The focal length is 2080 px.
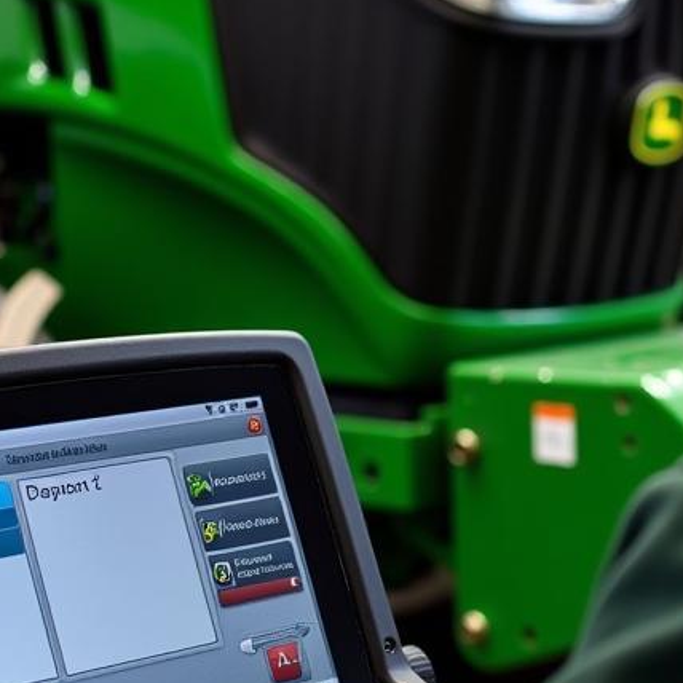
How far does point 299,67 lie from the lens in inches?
96.2

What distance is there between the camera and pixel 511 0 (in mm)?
2376

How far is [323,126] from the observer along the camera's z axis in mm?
2442

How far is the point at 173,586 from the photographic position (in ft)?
3.35

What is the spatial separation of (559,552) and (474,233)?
40 centimetres

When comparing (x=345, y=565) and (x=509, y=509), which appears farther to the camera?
(x=509, y=509)

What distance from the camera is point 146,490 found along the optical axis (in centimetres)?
103

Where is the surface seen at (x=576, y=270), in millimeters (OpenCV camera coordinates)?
(294, -89, 2584)

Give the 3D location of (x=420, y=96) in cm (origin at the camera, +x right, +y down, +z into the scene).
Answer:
(9, -28, 239)

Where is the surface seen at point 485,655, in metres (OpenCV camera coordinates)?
(0.17, 0.37, 2.42)

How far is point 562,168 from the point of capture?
8.25 ft

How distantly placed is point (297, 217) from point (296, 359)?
135 centimetres

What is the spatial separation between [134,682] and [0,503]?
106 millimetres

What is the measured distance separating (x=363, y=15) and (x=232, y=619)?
146cm

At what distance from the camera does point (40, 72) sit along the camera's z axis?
2636 millimetres

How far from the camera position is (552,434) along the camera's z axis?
7.55ft

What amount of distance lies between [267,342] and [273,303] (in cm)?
143

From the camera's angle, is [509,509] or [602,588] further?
[509,509]

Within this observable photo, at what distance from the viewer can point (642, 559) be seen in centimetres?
67

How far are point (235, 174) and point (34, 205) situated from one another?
407 mm

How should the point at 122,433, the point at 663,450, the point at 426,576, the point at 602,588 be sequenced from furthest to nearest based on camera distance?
the point at 426,576 > the point at 663,450 > the point at 122,433 > the point at 602,588

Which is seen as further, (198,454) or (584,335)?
(584,335)

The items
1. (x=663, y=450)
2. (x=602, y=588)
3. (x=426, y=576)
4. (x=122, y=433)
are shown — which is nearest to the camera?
(x=602, y=588)
